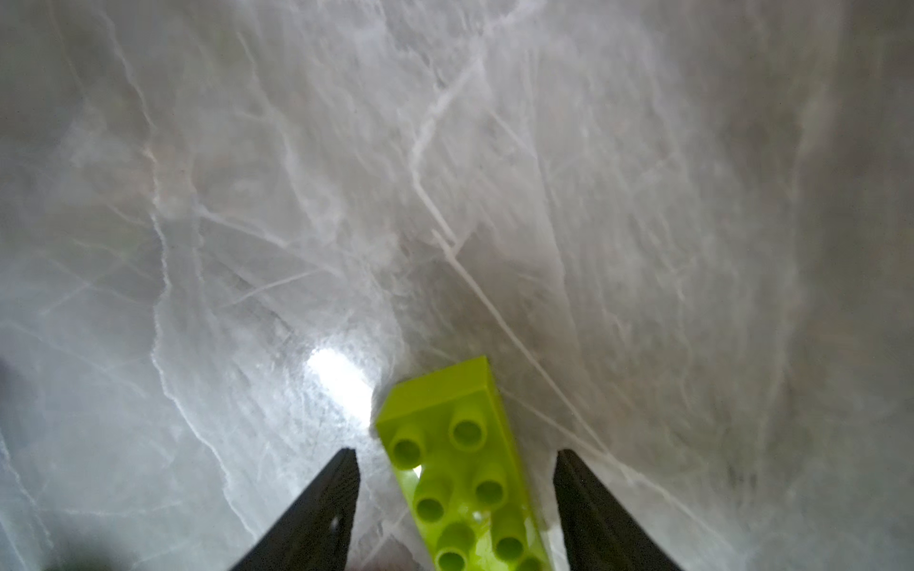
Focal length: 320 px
Prompt: distance gripper fingertips→the lime long brick at (x=460, y=474) (millimetres)? Format: JSON
Response: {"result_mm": 13}

